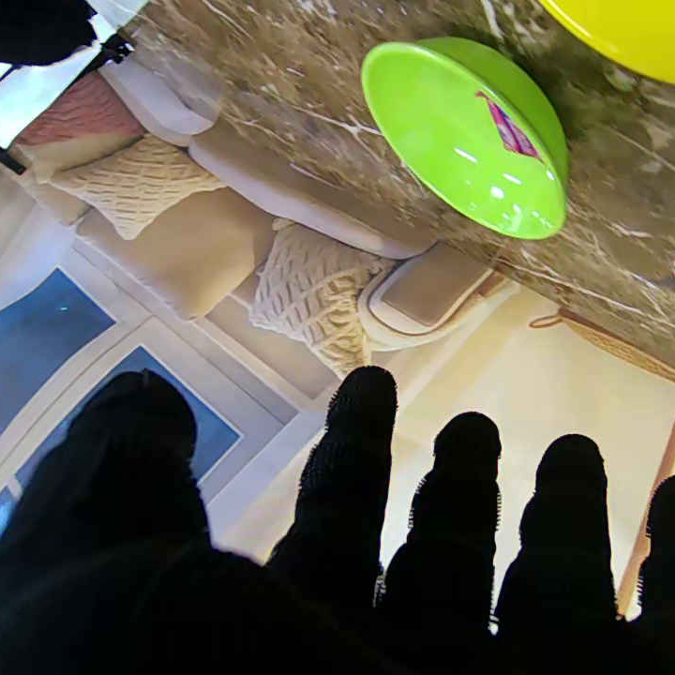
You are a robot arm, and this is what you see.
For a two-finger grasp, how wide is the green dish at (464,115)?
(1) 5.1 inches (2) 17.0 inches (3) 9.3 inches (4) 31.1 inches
1

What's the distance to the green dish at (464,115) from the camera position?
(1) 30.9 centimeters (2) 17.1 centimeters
1

